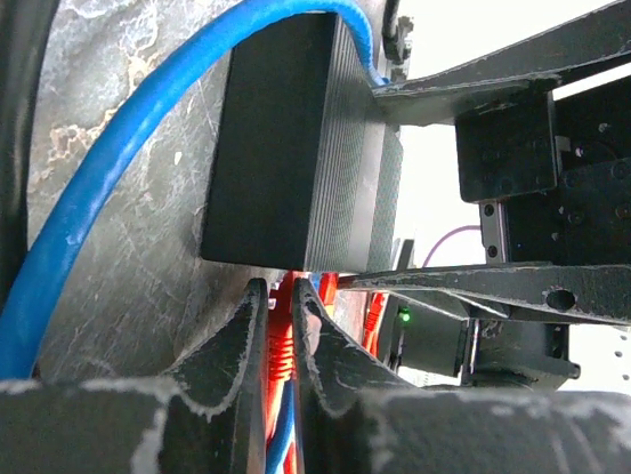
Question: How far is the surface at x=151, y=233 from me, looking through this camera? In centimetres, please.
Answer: 11

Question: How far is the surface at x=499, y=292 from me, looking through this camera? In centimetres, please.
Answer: 19

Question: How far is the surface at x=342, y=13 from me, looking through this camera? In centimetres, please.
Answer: 13

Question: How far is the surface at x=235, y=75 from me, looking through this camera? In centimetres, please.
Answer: 12

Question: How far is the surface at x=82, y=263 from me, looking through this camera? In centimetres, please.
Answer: 9

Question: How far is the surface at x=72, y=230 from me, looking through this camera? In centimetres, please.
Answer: 7

